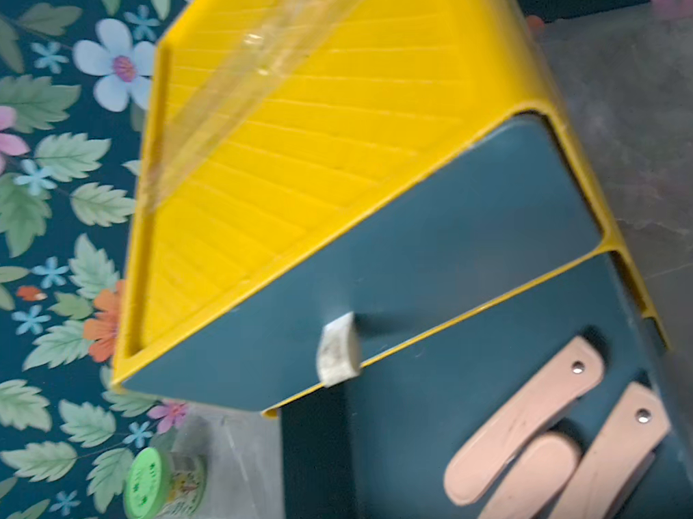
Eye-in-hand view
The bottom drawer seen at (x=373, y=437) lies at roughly 27.4 cm from the camera.
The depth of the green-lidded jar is 47.3 cm.
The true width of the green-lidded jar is 8.4 cm.
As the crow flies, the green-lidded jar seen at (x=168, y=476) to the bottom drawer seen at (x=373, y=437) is 30.8 cm.
